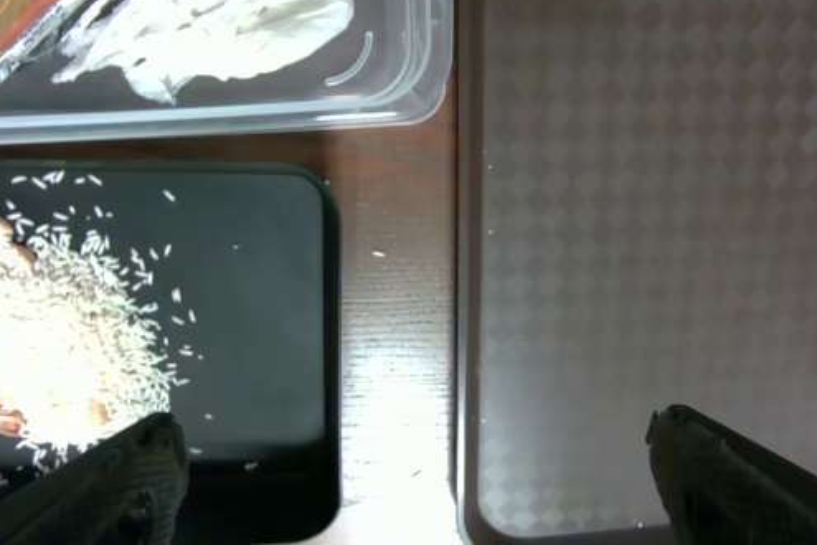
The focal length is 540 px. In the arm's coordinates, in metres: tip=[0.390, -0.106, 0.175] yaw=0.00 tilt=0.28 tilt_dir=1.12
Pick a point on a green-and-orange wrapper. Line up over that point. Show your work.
Green-and-orange wrapper: pixel (5, 17)
Where the gripper would land: (366, 241)
Error right in the image ≈ -0.139 m
Error up in the image ≈ 0.096 m
Image right, in the arm's axes = (cos(yaw), sin(yaw)) = (cos(0.00), sin(0.00)) = (1.000, 0.000)
Image up, in the arm's axes = (-sin(yaw), cos(yaw)) = (0.000, 1.000)
Move = error right × image right + error up × image up = -0.139 × (1.000, 0.000) + 0.096 × (0.000, 1.000) = (-0.139, 0.096) m
Goal = tip + move = (0.390, -0.106) + (-0.139, 0.096) = (0.251, -0.010) m
Length of the move = √((-0.139)² + 0.096²) = 0.169 m
Lined up before moving (within 0.02 m)? 0.169 ≥ 0.02, so no
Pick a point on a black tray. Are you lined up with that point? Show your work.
Black tray: pixel (261, 314)
Where the gripper would land: (366, 241)
Error right in the image ≈ -0.054 m
Error up in the image ≈ -0.037 m
Image right, in the arm's axes = (cos(yaw), sin(yaw)) = (cos(0.00), sin(0.00)) = (1.000, 0.000)
Image up, in the arm's axes = (-sin(yaw), cos(yaw)) = (0.000, 1.000)
Move = error right × image right + error up × image up = -0.054 × (1.000, 0.000) + (-0.037) × (0.000, 1.000) = (-0.054, -0.037) m
Goal = tip + move = (0.390, -0.106) + (-0.054, -0.037) = (0.336, -0.143) m
Length of the move = √((-0.054)² + (-0.037)²) = 0.065 m
Lined up (within 0.02 m)? 0.065 ≥ 0.02, so no
